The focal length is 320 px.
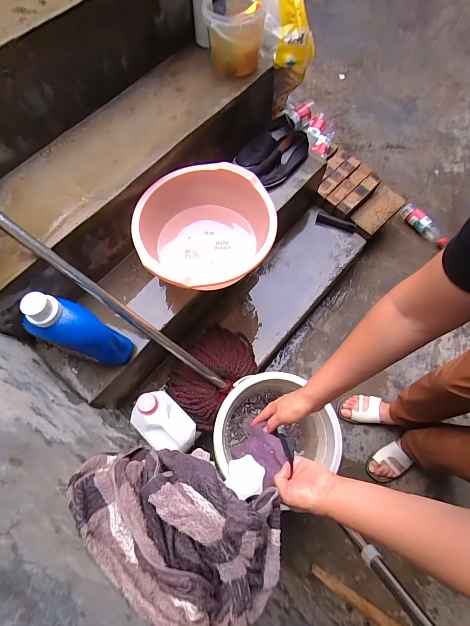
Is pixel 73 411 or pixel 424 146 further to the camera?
pixel 424 146

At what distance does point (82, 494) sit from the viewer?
14.69 inches

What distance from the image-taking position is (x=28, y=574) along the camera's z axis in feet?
0.838

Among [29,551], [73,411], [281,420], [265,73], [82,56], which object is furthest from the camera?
[265,73]

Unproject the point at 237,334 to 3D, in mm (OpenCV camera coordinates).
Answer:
(9, 70, 1048)

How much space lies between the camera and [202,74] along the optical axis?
0.888m

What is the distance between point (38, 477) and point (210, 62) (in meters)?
1.064

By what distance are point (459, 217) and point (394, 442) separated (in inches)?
40.75

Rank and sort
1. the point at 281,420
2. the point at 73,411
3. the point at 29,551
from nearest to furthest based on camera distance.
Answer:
the point at 29,551 → the point at 281,420 → the point at 73,411

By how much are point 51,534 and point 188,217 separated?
80.4 cm

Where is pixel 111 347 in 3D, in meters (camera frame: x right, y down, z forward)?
(-0.285, 0.080, 0.731)

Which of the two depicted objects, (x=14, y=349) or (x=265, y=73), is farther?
(x=265, y=73)

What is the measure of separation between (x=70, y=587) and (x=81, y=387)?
558 mm

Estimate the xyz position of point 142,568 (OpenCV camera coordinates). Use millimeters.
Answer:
(-100, 277, 341)

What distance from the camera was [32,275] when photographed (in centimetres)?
71.3

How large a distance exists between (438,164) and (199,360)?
151.8 centimetres

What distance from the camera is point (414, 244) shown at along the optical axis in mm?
1400

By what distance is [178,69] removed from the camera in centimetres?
89.7

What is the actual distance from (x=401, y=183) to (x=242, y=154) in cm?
93.8

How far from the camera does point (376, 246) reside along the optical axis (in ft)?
4.528

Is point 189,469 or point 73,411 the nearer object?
point 189,469

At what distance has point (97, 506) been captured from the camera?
370mm

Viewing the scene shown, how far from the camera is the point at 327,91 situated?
1649 millimetres
